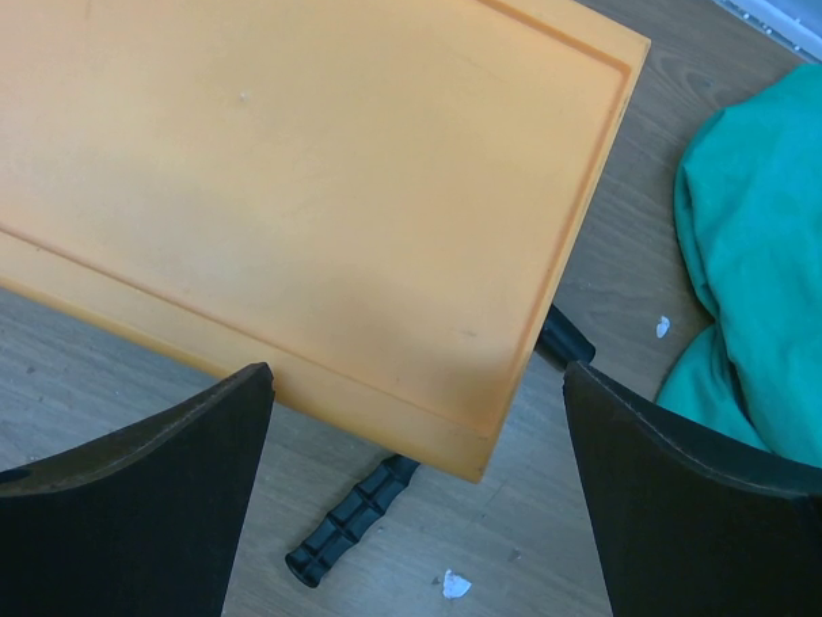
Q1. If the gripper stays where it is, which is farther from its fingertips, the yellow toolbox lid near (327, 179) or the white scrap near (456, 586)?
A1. The white scrap.

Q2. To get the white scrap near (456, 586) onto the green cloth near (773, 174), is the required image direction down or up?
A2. Up.

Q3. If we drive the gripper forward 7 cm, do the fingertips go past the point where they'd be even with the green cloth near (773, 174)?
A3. No.

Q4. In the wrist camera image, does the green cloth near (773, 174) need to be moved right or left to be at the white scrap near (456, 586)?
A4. Left.

